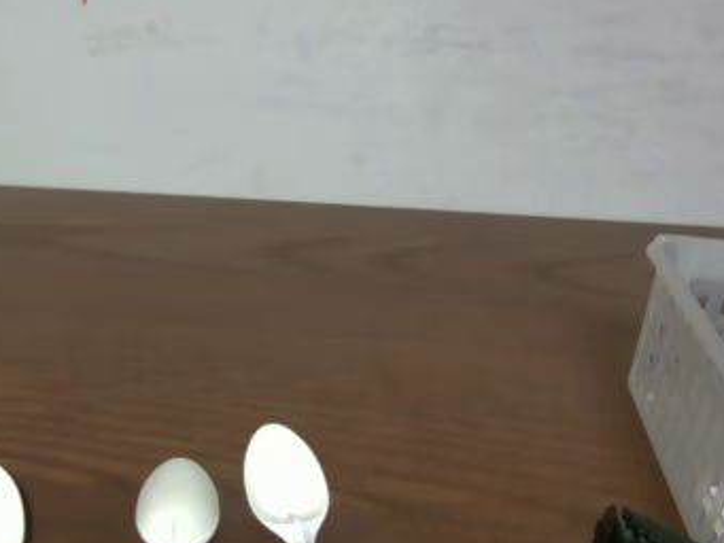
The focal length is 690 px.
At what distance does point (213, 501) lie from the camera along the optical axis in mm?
304

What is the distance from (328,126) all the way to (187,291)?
0.203 m

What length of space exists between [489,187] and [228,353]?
0.310m

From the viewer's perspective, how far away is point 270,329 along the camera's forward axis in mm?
438

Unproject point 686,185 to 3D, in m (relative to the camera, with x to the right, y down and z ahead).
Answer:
(0.273, -0.072, 0.636)

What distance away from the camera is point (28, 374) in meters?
0.371

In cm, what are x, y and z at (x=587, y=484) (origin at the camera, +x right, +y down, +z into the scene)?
(10.8, 10.5, 35.1)

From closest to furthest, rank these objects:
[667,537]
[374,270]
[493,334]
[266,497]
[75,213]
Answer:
[667,537], [266,497], [493,334], [374,270], [75,213]

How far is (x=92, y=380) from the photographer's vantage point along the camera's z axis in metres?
0.373

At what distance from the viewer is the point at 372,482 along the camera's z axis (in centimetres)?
33.3

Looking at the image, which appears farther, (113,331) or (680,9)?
(680,9)

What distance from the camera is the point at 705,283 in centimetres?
39.9

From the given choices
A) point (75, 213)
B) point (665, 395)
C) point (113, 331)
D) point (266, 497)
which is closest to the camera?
point (266, 497)

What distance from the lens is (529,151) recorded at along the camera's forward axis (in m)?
0.612

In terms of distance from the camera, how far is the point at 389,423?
37.2cm

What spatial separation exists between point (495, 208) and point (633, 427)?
281 millimetres

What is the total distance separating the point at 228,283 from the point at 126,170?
0.620ft

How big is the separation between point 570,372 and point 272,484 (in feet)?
0.689

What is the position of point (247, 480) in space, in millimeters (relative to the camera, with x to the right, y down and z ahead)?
(-53, 97, 311)

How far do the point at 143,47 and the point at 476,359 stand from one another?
361mm

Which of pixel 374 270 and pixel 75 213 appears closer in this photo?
pixel 374 270

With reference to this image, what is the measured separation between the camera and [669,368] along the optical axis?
36.7 centimetres

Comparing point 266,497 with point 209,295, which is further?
point 209,295
